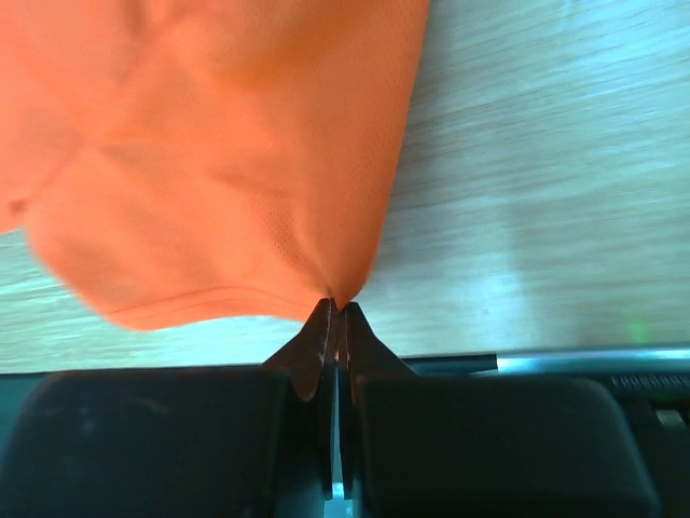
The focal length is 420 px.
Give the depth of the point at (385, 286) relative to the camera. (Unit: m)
Estimated at 0.165 metres.

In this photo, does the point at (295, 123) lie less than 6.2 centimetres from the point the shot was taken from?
No.

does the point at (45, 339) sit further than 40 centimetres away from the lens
No.

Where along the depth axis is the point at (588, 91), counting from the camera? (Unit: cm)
Approximately 10.7 centimetres.

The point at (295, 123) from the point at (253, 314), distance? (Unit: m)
0.089 metres

